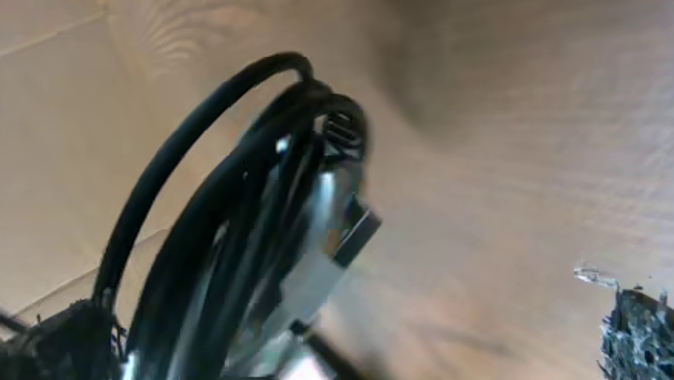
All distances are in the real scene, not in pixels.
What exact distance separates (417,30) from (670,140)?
0.275 ft

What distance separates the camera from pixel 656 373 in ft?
0.268

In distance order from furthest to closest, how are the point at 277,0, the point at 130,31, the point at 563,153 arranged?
the point at 130,31
the point at 277,0
the point at 563,153

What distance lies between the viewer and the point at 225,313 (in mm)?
130

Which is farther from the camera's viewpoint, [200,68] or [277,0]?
[200,68]

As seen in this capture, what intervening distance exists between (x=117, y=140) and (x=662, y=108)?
0.864 metres

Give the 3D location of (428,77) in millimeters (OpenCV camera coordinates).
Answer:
(32, -39, 172)

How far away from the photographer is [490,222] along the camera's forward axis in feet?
0.617

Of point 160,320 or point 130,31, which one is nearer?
point 160,320

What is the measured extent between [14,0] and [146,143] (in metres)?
0.291

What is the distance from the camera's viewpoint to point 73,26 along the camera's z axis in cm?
79.1

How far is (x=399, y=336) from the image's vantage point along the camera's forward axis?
1.201ft

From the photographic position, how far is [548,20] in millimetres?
119

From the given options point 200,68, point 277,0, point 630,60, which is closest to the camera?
point 630,60

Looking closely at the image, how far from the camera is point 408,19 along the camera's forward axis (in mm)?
165

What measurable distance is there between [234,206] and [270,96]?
214 mm

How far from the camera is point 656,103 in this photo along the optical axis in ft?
0.351

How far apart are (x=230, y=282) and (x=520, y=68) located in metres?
0.097

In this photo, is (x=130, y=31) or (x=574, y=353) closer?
(x=574, y=353)

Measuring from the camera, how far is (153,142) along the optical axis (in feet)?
2.856

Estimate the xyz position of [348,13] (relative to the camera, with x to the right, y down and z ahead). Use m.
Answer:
(0.005, -0.070, 0.195)

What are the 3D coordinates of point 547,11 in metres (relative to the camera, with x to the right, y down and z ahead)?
(0.051, -0.044, 0.118)

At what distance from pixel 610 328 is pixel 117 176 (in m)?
0.873
